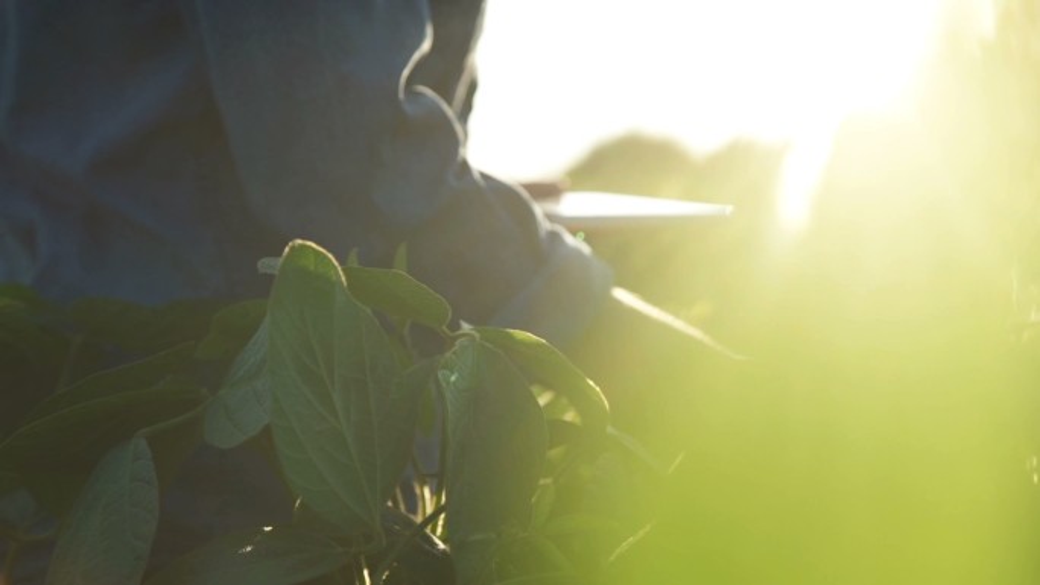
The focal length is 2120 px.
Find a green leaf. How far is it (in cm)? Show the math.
Location: (332, 391)
Edge pixels: (304, 242), (359, 531)
Size in the image = sqrt((359 - 304)^2 + (531 - 242)^2) = 294 px
Physical size ≈ 9.7 cm
Depth = focal length * physical size / size in the image = 2120 * 9.7 / 294 = 69.9 cm
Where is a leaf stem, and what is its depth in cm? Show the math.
Location: (174, 421)
Edge pixels: (137, 435), (209, 404)
Size in the image = sqrt((209 - 137)^2 + (435 - 404)^2) = 78 px
Physical size ≈ 2.8 cm
Depth = focal length * physical size / size in the image = 2120 * 2.8 / 78 = 76.1 cm
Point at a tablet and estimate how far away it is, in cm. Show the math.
Location: (627, 211)
Edge pixels: (539, 205), (732, 213)
Size in the image = sqrt((732 - 539)^2 + (213 - 205)^2) = 193 px
Physical size ≈ 20.1 cm
Depth = focal length * physical size / size in the image = 2120 * 20.1 / 193 = 220.8 cm
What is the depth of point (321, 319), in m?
0.695
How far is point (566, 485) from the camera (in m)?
0.888
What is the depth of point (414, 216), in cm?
146.9
